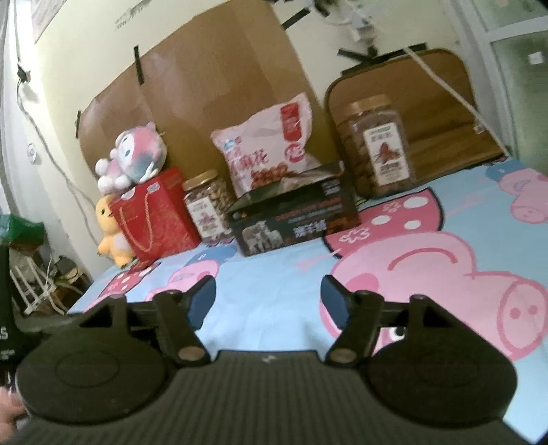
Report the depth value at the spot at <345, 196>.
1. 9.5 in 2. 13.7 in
2

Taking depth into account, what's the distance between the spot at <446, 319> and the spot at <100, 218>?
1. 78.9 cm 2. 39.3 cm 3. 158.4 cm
1

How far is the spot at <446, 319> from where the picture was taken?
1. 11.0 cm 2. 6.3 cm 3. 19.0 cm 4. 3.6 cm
2

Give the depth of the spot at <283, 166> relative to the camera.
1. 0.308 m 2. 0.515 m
2

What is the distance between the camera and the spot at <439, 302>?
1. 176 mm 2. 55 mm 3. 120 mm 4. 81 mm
1

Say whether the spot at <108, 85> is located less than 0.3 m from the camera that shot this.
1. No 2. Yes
1

